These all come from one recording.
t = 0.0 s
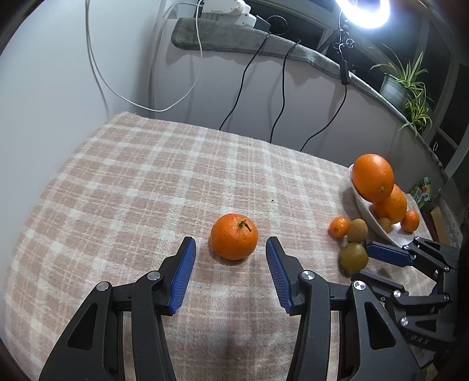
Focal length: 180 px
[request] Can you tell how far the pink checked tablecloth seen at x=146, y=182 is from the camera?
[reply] 17.2cm.
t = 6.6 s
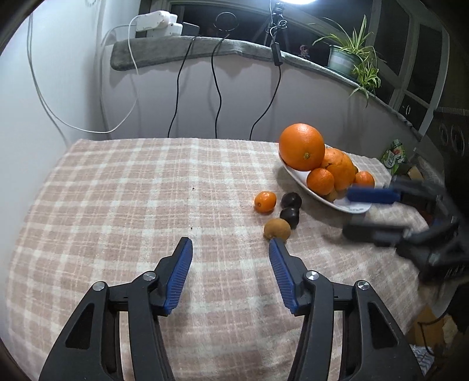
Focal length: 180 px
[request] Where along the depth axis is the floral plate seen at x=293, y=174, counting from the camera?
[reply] Estimated at 22.0cm.
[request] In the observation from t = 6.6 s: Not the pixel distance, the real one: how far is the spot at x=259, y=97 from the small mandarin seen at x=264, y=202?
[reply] Roughly 37.1cm.
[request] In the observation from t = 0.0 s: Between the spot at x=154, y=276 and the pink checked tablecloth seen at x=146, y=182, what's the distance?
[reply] Best guess: 12.1cm.
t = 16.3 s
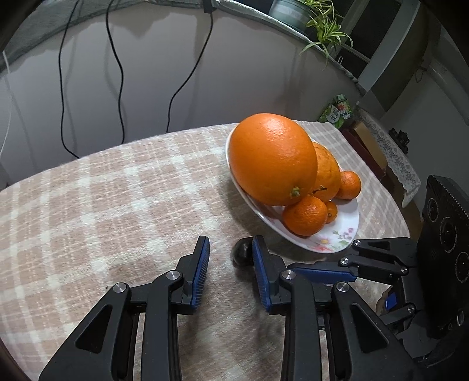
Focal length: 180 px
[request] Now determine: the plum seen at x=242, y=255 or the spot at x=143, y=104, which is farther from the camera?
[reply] I think the spot at x=143, y=104.
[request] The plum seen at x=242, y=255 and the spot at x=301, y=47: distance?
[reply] 55.0cm or so.
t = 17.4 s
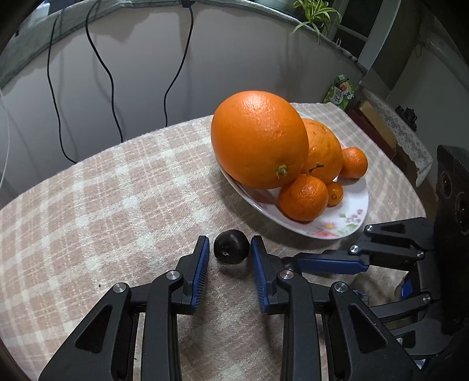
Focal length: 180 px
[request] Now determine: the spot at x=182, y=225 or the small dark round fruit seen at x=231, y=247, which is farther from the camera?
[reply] That's the spot at x=182, y=225.
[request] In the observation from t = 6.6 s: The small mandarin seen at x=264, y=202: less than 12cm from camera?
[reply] No
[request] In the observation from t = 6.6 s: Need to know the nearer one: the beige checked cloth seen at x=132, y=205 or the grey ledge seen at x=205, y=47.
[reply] The nearer one is the beige checked cloth.
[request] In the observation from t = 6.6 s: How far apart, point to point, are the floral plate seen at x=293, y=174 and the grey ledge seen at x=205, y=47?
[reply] ~36.3cm
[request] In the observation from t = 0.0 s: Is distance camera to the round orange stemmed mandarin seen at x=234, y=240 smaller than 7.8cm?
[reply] No
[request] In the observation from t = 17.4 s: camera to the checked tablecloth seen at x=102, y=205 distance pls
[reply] Depth: 12.5cm.
